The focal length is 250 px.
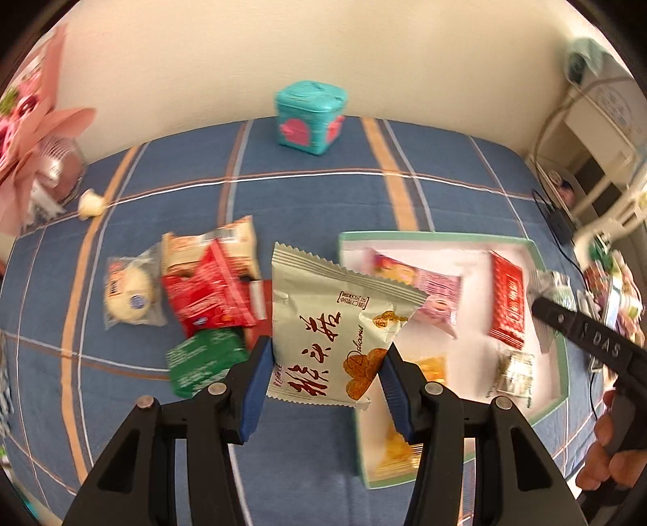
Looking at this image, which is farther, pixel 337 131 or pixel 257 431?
pixel 337 131

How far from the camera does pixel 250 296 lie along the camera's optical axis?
0.661 feet

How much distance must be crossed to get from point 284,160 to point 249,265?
0.17 m

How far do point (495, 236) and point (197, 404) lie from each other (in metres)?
0.33

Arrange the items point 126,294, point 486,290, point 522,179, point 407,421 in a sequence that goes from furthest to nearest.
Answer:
point 522,179, point 486,290, point 126,294, point 407,421

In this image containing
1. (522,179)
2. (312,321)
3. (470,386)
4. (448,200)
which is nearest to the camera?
(312,321)

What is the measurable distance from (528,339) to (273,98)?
535 mm

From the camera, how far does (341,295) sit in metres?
0.10

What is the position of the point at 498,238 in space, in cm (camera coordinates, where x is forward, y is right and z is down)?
(25.4, 22.2, -5.1)

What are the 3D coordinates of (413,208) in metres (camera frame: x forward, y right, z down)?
(0.283, 0.111, -0.085)

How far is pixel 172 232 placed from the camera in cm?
24.6

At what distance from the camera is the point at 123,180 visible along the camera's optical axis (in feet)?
0.92

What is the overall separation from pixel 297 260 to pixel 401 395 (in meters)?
0.06

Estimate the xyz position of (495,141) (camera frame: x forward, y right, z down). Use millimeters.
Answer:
(419, 414, -327)

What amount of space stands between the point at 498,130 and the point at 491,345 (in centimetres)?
50.4

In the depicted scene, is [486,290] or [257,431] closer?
[257,431]

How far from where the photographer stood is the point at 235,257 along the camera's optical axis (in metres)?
0.21

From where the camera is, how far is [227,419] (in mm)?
64

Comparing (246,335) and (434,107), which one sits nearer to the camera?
(246,335)

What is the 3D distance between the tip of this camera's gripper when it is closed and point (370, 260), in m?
0.12

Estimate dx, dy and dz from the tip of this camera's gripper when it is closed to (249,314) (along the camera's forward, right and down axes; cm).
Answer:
(6.1, -5.8, -0.6)

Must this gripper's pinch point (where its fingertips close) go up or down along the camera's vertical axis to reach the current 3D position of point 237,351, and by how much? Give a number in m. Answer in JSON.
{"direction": "down", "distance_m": 0.021}

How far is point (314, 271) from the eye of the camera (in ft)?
0.31

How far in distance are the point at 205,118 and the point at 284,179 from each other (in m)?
0.25

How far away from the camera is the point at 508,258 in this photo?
0.894ft

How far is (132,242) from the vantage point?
23.8cm

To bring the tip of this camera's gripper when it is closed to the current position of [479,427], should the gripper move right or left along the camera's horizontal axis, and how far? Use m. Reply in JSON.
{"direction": "right", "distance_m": 0.052}
